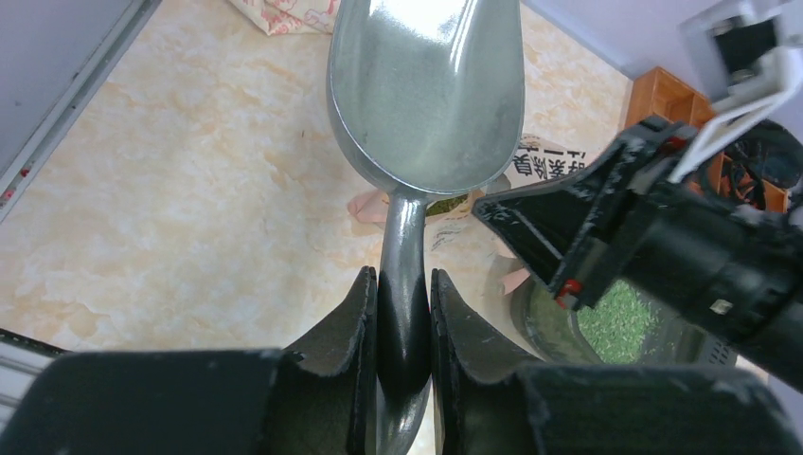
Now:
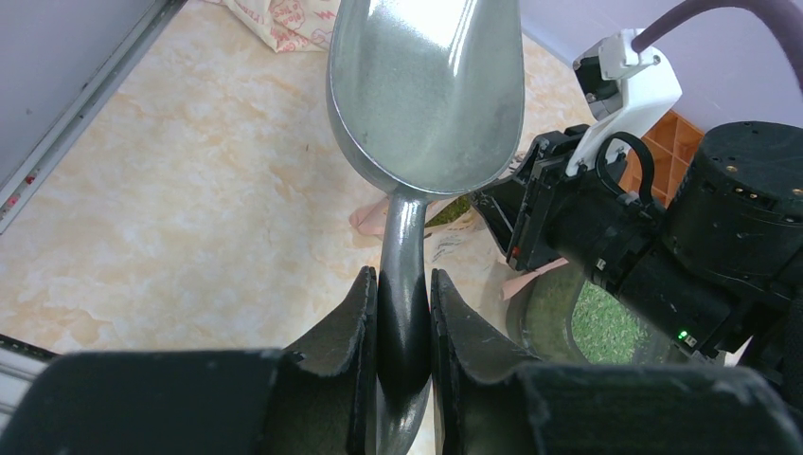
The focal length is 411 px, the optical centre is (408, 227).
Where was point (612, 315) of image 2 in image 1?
[621, 300]
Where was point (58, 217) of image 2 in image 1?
[51, 211]
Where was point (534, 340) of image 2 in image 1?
[538, 329]
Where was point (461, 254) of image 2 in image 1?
[463, 241]
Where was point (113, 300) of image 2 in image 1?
[109, 293]
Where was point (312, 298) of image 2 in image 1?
[311, 287]
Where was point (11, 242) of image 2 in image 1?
[6, 236]
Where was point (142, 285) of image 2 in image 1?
[138, 278]
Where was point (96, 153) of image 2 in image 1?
[87, 144]
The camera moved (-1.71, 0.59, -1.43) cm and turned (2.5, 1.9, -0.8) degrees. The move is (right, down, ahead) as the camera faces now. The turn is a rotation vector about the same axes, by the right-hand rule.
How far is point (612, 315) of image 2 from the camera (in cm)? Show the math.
In image 1: (621, 300)
Lens distortion: small
With the camera's turn undone = (621, 300) rotated by (-2.5, -1.9, 0.8) degrees = (605, 320)
Disparity in x = 605 − 612 = -7 px, too small to triangulate
Estimated depth ≈ 64.6 cm
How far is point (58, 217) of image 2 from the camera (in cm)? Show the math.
In image 1: (51, 211)
Lens distortion: small
With the camera's turn undone = (51, 211) rotated by (-2.5, -1.9, 0.8) degrees = (27, 224)
Disparity in x = 27 − 58 = -31 px
Pixels from centre = 27 − 408 = -381 px
Depth = (focal length × move right − pixels from centre × move ahead) ÷ disparity = (411 × (-1.71) − (-381) × (-1.43)) ÷ (-31) = (-702.81 − 544.83) ÷ (-31) = -1247.64 ÷ (-31) = 40.2 cm
